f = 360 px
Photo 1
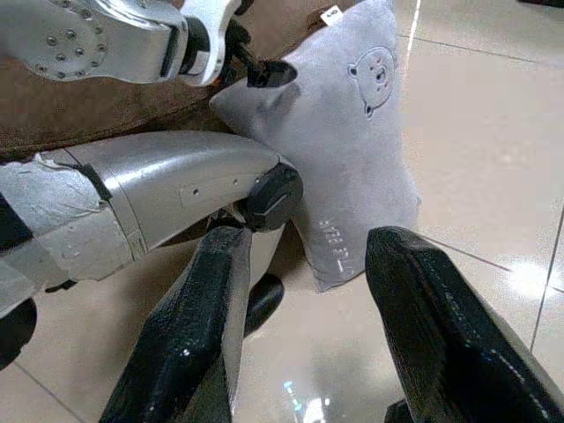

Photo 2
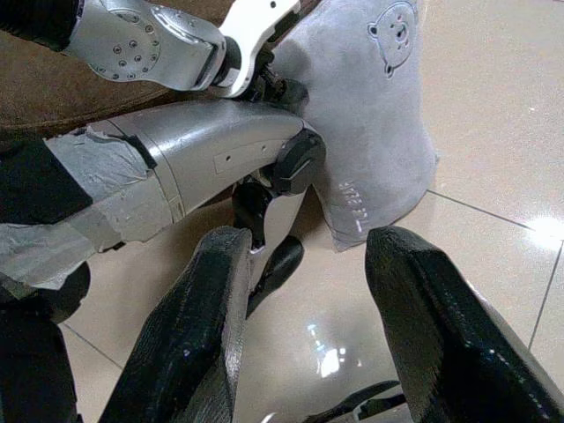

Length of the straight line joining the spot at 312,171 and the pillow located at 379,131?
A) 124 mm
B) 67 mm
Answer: A) 124 mm
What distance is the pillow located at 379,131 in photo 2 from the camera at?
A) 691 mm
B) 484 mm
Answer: B) 484 mm
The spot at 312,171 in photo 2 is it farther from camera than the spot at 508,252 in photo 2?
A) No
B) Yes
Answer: A) No
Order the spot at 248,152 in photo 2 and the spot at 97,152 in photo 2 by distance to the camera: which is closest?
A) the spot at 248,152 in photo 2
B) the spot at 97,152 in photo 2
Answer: B) the spot at 97,152 in photo 2
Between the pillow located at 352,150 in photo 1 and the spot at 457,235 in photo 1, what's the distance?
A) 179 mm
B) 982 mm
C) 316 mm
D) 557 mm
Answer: C) 316 mm
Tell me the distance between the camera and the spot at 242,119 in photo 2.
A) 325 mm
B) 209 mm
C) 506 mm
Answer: A) 325 mm
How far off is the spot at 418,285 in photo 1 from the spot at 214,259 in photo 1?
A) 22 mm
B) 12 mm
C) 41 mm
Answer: C) 41 mm
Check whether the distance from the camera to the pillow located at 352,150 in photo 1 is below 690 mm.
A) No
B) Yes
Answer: B) Yes
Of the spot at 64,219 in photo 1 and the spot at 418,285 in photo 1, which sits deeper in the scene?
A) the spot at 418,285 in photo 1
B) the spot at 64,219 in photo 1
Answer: B) the spot at 64,219 in photo 1
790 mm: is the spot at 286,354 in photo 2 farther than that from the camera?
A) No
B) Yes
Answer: A) No
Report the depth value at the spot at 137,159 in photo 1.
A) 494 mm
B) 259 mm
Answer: B) 259 mm
